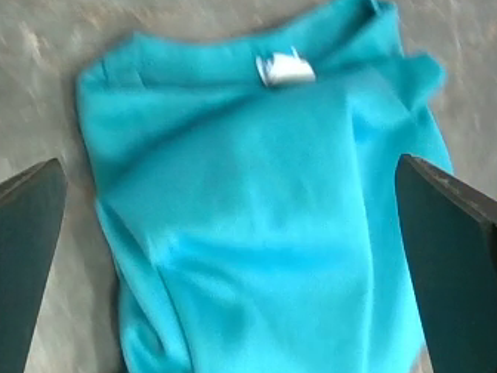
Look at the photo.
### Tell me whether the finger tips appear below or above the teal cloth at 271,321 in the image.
The finger tips appear above the teal cloth at 271,321 in the image.

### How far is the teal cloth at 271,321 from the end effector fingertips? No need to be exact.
Measured at the fingertips, my distance to the teal cloth at 271,321 is 4in.

